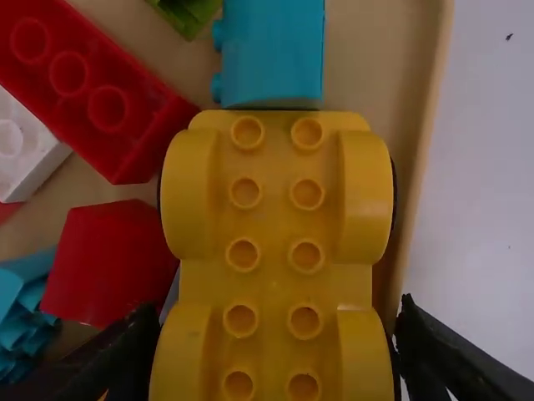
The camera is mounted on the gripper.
> Tell the distance of the fingers tips to the light-blue block near (269, 41).
7.6 centimetres
> How far does the red block near (84, 87) sit from the gripper fingertips?
8.6 centimetres
> The wooden tray near (386, 45): nearer than 20 centimetres to the end effector's fingertips? Reply YES or NO.
YES
